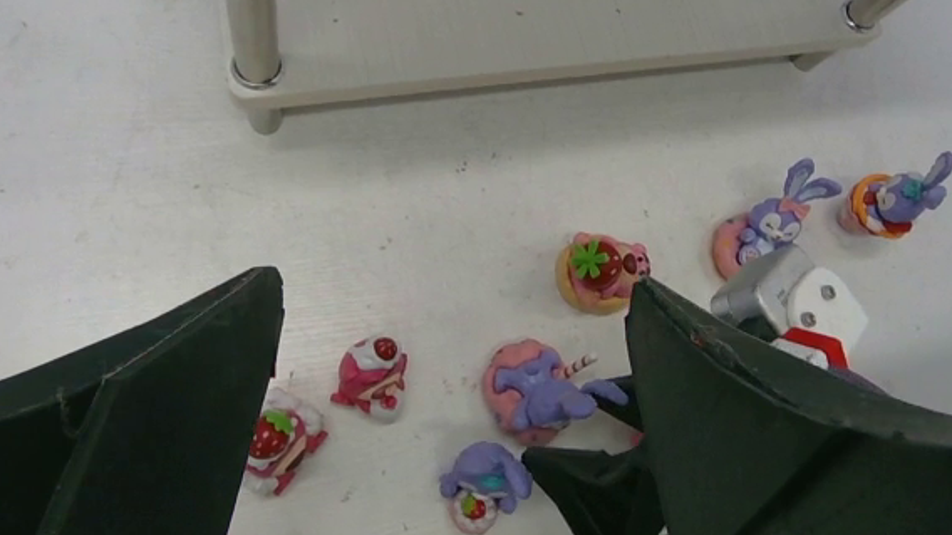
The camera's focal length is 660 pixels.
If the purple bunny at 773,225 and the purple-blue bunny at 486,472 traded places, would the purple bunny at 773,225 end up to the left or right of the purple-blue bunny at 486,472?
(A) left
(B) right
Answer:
A
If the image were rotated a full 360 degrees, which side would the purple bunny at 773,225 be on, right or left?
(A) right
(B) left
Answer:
A
